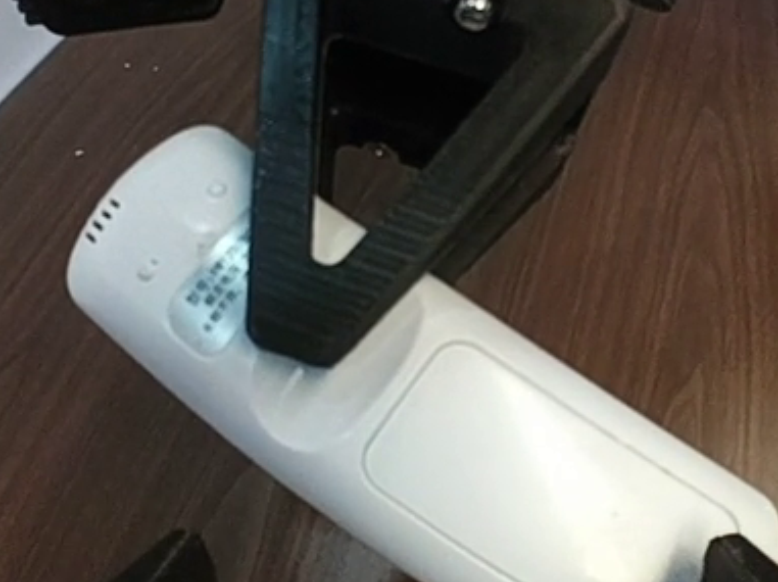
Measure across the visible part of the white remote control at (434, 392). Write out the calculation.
True size ~ 4.2 cm
Opposite edges: (344, 528), (488, 314)
Apparent size = sqrt((488 - 344)**2 + (528 - 314)**2) = 258 px
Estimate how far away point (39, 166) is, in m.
0.478
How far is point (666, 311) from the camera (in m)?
0.339
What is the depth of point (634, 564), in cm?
9.3
